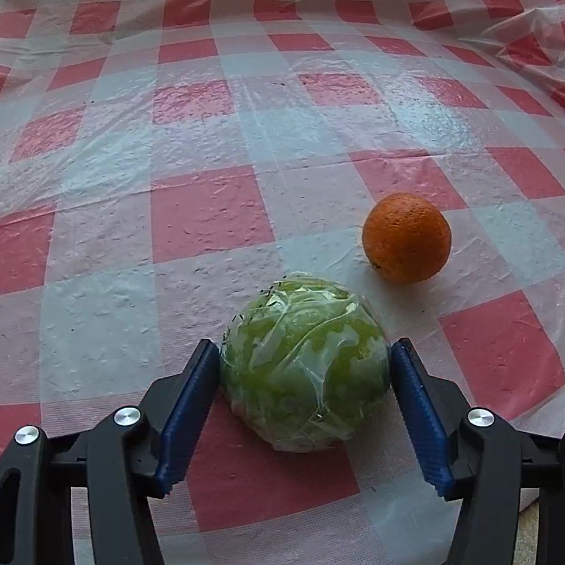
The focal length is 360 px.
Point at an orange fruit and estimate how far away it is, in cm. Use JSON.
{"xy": [406, 235], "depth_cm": 13.2}
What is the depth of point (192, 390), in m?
0.092
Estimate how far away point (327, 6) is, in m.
0.396
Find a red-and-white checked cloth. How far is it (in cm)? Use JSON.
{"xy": [143, 116], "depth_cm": 21.6}
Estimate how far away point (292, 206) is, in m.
0.177
